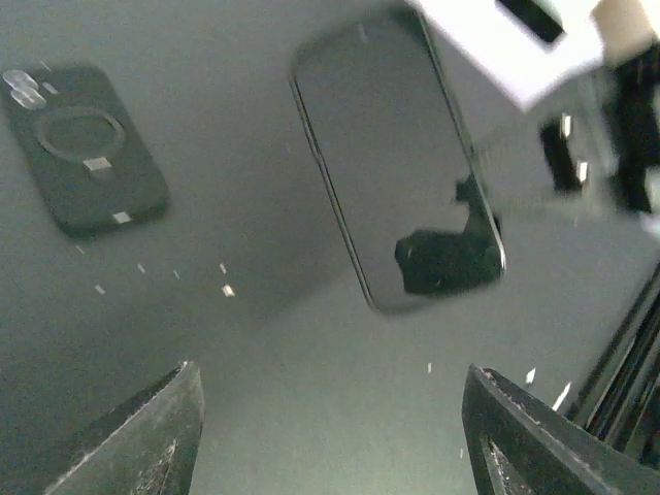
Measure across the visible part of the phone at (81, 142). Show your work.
Physical size ~ 8.1 cm
Opposite edges: (29, 167), (130, 119)
Size in pixels = sqrt((130 - 29)**2 + (167 - 119)**2) = 112 px
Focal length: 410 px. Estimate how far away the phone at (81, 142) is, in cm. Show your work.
Depth = focal length * physical size / size in pixels = 410 * 8.1 / 112 = 29.7 cm
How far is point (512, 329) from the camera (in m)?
0.359
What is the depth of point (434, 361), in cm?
31.4
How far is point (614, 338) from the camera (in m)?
0.399
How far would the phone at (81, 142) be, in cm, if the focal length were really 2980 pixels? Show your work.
Depth = focal length * physical size / size in pixels = 2980 * 8.1 / 112 = 215.5 cm
